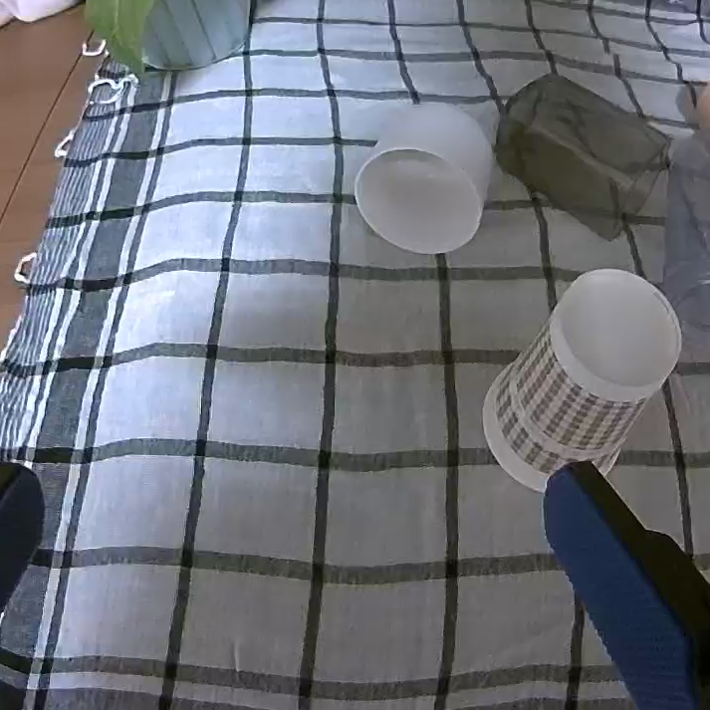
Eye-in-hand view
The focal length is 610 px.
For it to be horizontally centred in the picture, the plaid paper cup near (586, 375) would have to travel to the left.
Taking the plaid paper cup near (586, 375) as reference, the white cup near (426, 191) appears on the left side in the photo.
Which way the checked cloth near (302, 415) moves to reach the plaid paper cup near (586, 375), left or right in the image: right.
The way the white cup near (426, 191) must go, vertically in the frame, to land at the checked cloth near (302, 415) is down.
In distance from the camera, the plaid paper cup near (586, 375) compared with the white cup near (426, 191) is closer.
